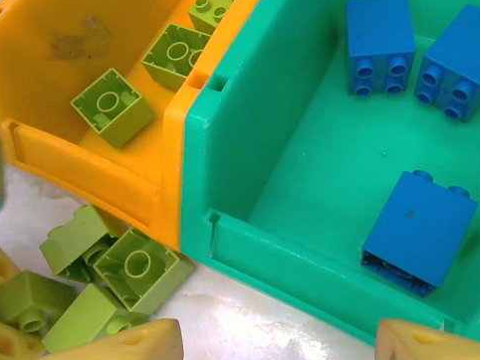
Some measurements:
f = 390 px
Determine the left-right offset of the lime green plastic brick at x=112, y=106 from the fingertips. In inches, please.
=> I'd say 3.7 inches left.
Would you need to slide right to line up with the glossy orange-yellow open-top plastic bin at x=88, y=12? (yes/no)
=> No.
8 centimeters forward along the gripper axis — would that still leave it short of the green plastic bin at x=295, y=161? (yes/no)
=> Yes.
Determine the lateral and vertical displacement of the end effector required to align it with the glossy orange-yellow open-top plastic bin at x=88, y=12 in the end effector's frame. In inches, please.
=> Move the gripper 4.1 inches left and 2.7 inches up.
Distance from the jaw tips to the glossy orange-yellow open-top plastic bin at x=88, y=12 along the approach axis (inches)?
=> About 6.5 inches.
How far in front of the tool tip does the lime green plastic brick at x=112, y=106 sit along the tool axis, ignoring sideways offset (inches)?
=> 6.1 inches from the fingertips.
